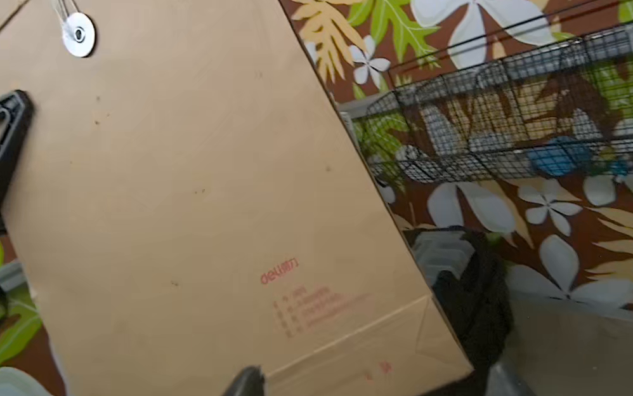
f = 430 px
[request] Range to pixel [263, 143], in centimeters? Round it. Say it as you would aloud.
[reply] twenty-one centimetres
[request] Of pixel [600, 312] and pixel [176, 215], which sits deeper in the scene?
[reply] pixel [600, 312]
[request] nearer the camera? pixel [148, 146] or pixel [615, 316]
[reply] pixel [148, 146]
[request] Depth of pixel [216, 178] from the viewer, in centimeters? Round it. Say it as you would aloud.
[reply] twenty-three centimetres
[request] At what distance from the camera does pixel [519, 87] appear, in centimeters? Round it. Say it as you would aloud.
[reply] fifty-nine centimetres
